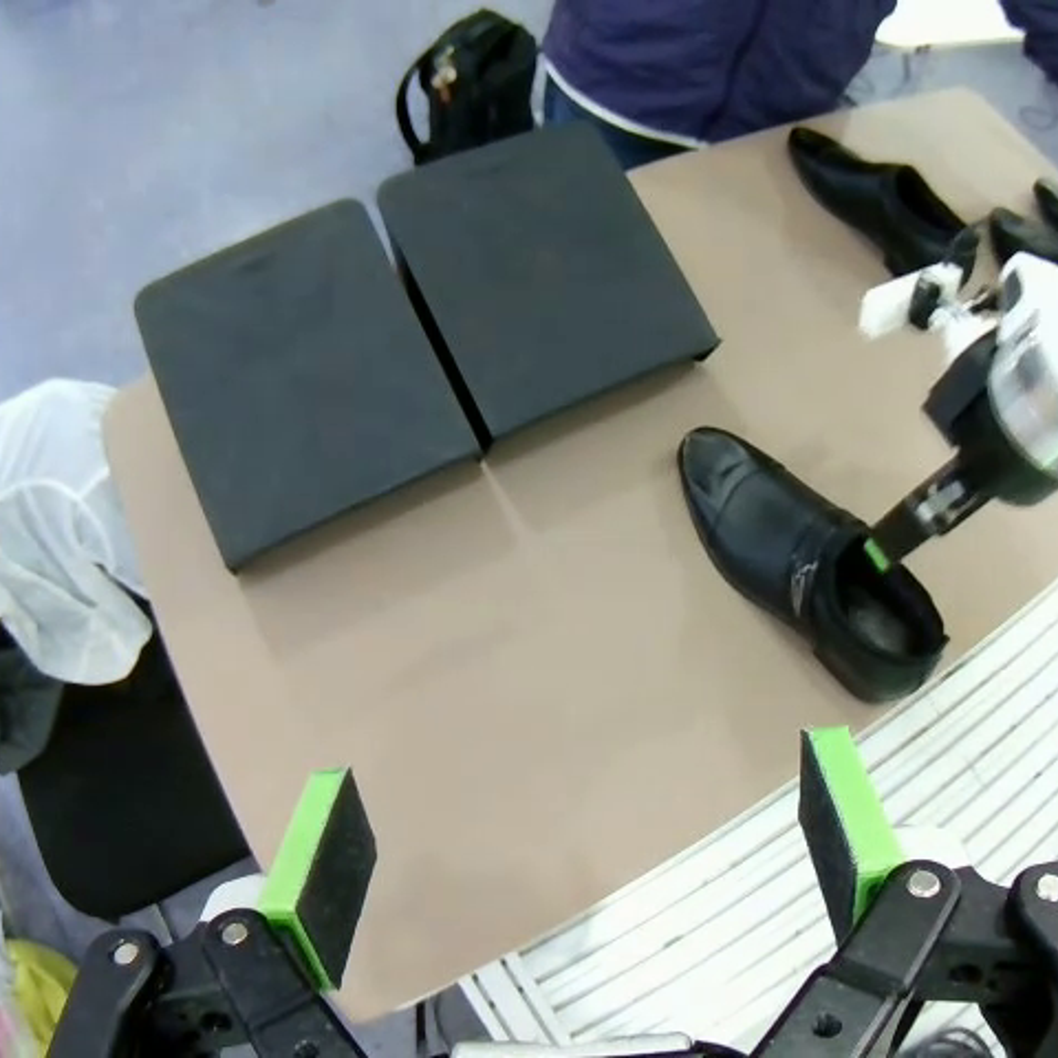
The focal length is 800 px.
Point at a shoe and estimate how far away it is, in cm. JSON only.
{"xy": [787, 541], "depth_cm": 58.7}
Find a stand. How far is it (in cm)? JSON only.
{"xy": [424, 331], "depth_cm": 63.7}
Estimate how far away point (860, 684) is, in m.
0.570
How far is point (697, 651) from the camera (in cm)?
61.8
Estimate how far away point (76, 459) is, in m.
0.830
